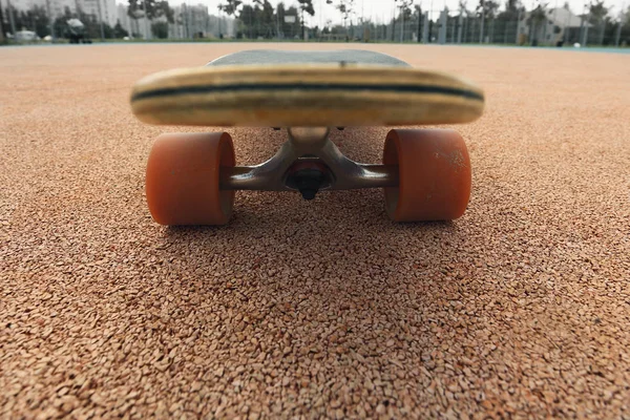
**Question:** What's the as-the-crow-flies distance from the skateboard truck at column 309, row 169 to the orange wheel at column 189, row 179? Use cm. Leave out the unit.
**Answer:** 8.6

